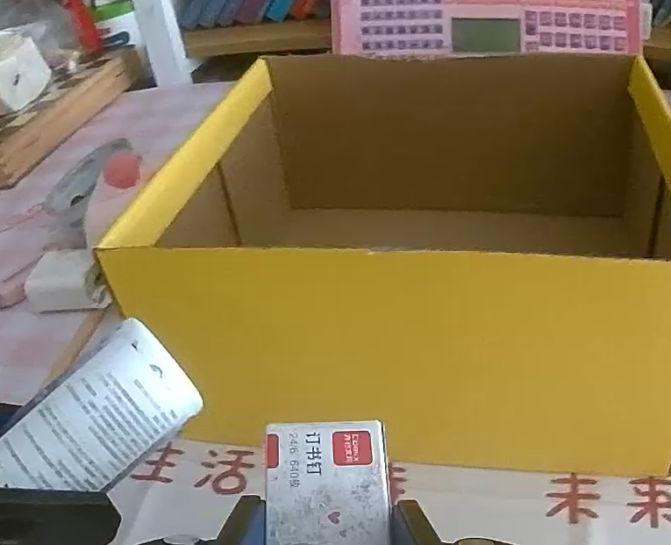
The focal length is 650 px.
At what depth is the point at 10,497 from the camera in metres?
0.135

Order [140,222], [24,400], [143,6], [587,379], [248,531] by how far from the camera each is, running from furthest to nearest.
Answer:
[143,6] → [24,400] → [140,222] → [587,379] → [248,531]

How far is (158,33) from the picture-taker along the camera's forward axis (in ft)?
2.402

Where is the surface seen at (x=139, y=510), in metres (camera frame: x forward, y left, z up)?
(0.288, 0.094, -0.111)

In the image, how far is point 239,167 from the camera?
381mm

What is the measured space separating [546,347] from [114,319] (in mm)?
283

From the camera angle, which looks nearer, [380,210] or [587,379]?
[587,379]

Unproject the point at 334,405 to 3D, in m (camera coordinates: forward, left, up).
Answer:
(0.279, 0.000, -0.057)

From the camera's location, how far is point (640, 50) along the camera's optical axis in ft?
1.907

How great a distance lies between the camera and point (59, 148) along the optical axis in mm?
673

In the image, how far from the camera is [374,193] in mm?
456

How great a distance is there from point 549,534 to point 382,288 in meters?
0.129

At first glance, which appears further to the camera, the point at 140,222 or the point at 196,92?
the point at 196,92

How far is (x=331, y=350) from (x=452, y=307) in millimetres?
53

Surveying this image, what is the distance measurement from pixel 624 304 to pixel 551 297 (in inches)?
1.04

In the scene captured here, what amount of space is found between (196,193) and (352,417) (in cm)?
13.6

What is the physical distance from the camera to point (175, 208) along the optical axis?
0.304m

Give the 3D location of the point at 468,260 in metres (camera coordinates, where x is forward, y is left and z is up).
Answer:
(0.216, -0.044, 0.005)

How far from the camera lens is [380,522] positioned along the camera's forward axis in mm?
138

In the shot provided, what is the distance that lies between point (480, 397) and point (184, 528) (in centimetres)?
14.5

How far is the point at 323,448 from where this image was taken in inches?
5.96

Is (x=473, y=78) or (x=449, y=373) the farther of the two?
(x=473, y=78)

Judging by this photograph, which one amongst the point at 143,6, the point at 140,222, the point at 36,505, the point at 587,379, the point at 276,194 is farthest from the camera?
the point at 143,6
